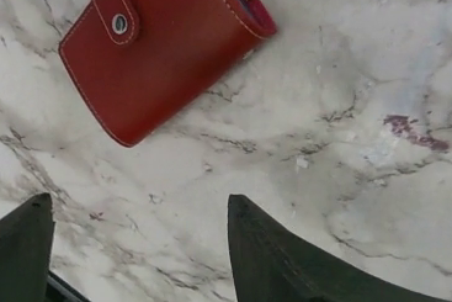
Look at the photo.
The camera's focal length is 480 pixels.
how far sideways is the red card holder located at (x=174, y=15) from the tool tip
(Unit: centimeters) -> right: 1.4
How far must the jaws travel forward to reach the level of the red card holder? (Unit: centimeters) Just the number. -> 10.3
